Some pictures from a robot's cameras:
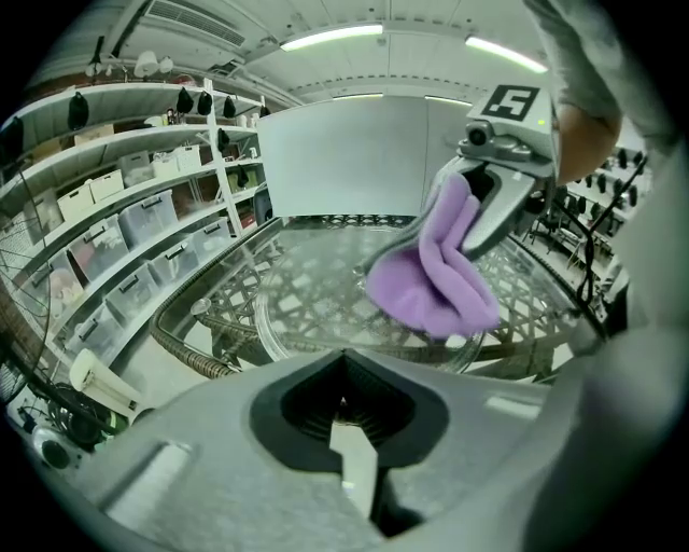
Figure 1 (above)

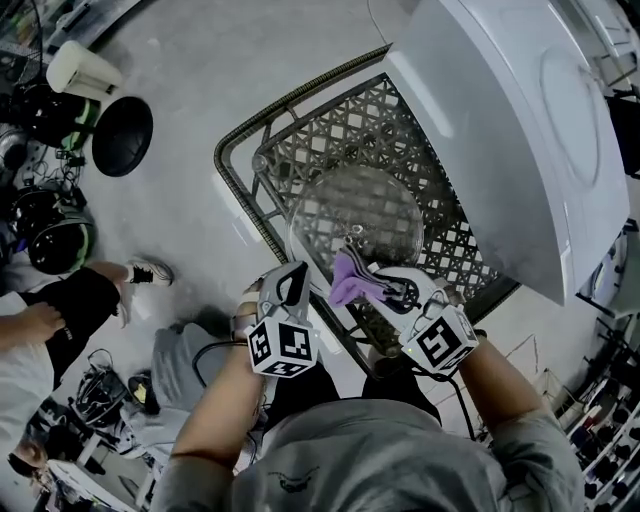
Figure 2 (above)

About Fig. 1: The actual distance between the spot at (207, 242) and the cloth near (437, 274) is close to 1.85 metres.
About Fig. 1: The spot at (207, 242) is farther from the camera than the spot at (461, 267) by 1.20 metres.
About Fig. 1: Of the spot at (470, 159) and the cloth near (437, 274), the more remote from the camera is the spot at (470, 159).
